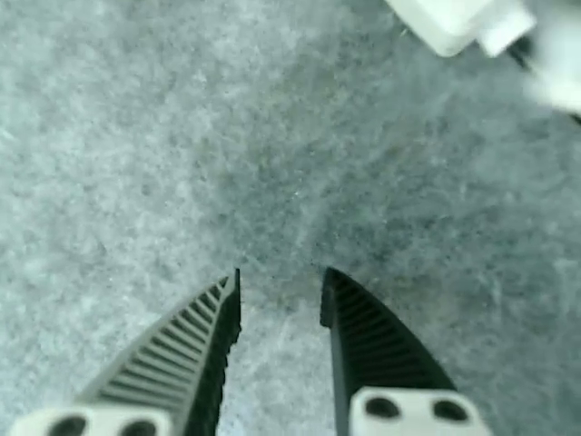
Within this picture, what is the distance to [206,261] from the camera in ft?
0.447

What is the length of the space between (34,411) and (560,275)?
7.39 inches

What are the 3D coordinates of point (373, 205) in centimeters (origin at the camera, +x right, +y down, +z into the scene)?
(2.6, -0.4, 12.3)

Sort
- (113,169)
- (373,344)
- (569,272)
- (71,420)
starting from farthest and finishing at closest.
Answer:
(113,169) > (569,272) > (373,344) > (71,420)

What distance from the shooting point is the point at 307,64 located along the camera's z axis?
4.85 inches

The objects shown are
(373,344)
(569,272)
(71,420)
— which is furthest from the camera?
(569,272)

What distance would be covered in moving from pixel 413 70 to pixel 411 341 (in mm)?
75

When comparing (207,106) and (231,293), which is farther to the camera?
(207,106)

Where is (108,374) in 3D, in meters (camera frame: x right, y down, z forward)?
(-0.037, 0.032, 0.084)

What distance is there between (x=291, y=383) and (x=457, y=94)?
10.2cm

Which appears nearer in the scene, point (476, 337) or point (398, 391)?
point (398, 391)

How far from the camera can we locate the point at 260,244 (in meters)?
0.132

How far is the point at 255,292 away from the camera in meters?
0.134

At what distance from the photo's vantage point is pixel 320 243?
0.128 meters

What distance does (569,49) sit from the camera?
109 mm

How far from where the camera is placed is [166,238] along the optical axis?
13.8cm

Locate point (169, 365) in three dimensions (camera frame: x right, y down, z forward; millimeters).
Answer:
(-25, 31, 86)

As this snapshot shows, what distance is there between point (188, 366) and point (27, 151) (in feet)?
0.350

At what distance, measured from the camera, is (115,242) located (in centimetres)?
14.2

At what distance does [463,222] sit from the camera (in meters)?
0.119

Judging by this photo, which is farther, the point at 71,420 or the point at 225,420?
the point at 225,420

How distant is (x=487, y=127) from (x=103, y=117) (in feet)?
0.394
